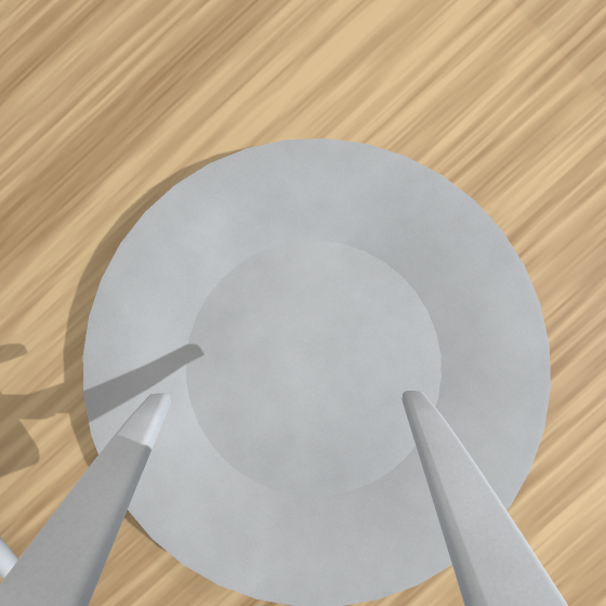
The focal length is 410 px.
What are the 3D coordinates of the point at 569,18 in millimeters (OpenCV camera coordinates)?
(145, -155, 224)

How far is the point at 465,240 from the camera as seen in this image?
8.33 inches

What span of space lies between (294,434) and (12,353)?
0.166 m

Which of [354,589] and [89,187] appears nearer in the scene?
[354,589]

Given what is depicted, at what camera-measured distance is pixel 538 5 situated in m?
0.224

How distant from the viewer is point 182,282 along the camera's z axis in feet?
0.725

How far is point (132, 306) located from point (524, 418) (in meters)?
0.211

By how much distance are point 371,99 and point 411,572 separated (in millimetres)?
251

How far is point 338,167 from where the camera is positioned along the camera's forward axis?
0.214 metres

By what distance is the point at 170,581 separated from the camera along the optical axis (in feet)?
0.748

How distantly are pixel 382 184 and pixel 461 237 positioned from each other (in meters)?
0.049

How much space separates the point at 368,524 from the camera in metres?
0.215

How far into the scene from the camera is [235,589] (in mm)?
212

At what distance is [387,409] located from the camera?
0.221 metres

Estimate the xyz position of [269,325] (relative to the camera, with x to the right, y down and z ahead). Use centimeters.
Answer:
(-1.8, 1.2, 22.4)
